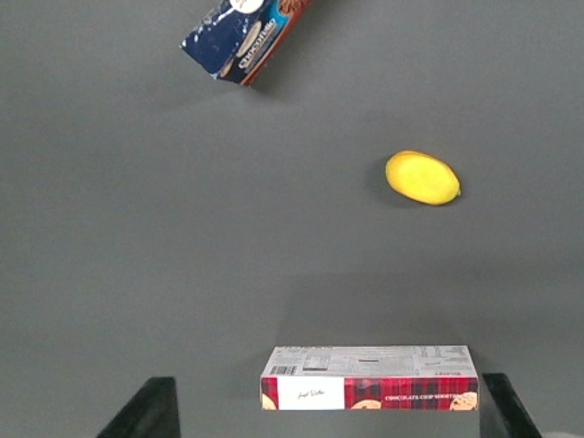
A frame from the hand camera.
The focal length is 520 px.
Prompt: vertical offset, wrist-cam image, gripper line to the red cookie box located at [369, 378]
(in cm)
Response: down 18.8

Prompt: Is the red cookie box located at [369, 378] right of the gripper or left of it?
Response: right

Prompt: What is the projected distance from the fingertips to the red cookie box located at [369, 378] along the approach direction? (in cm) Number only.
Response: 36.1

